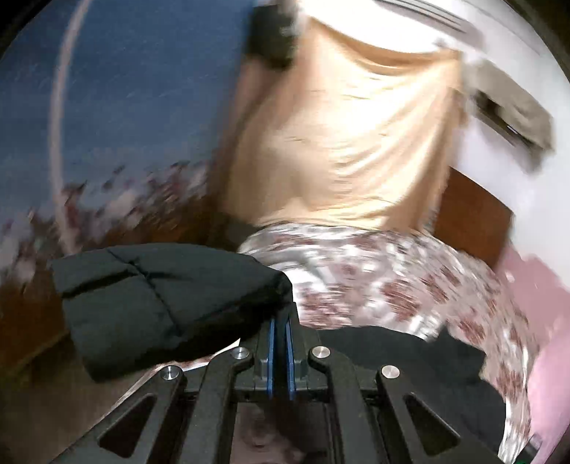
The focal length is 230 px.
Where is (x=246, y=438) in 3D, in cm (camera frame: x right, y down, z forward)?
(-4.6, 25.4, 19.0)

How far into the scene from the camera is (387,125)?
102.9 cm

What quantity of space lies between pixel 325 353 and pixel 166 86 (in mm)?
702

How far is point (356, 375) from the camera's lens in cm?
6.3

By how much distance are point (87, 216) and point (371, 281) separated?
0.777 metres

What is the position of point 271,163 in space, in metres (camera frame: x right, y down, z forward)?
(-0.061, -0.313, 1.002)

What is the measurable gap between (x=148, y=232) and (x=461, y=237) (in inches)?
69.10

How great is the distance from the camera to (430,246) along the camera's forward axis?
111.1 cm

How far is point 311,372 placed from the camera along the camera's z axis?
0.217ft

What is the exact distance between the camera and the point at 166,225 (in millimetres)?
716

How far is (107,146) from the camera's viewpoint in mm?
389

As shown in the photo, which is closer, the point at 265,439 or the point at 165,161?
the point at 265,439

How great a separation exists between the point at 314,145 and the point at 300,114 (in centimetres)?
20.4

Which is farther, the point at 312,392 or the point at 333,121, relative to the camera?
the point at 333,121

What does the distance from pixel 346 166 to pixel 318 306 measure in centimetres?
76.4

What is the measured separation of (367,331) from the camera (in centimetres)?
39.6

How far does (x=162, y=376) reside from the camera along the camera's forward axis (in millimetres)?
56

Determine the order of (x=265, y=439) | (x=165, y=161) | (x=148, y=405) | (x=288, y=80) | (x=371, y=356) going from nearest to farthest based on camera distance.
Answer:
(x=148, y=405) → (x=265, y=439) → (x=371, y=356) → (x=165, y=161) → (x=288, y=80)

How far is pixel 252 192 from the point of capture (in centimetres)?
108.9

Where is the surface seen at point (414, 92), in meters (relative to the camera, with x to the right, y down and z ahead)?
(0.778, -0.856, 0.998)

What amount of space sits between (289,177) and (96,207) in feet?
2.539

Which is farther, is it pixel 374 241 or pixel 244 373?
pixel 374 241

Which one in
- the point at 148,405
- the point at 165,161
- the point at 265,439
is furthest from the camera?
the point at 165,161
